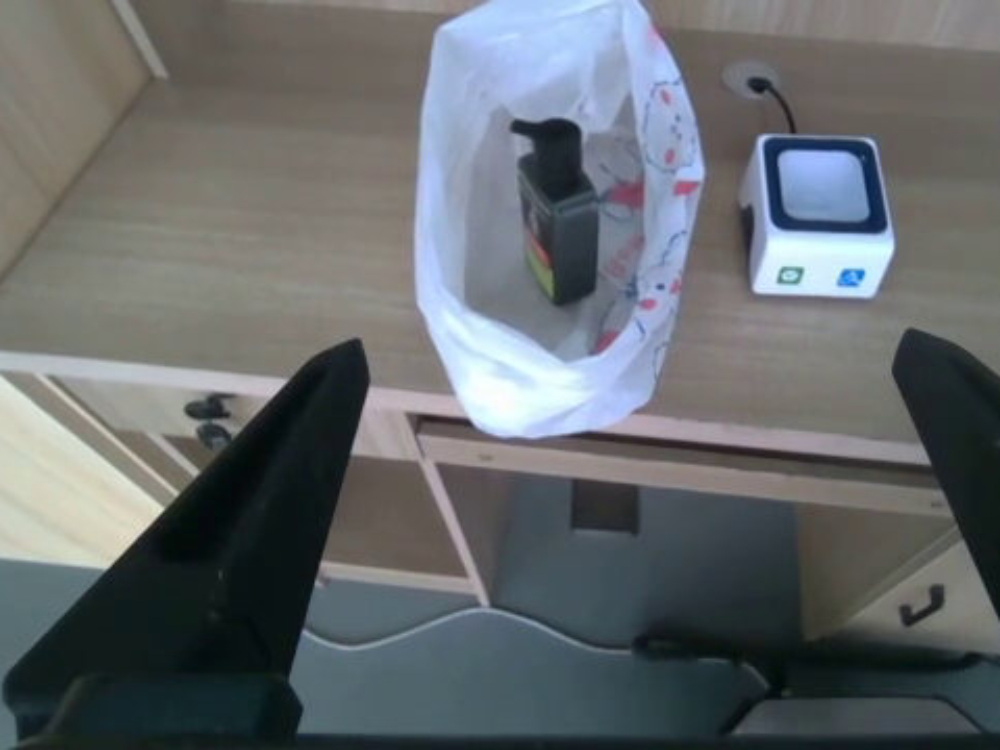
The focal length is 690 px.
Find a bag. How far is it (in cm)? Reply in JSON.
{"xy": [553, 367], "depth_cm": 39.9}
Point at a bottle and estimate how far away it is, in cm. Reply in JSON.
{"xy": [557, 190], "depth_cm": 45.0}
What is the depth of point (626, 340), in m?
0.406
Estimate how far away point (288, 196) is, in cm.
59.5
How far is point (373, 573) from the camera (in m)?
1.071
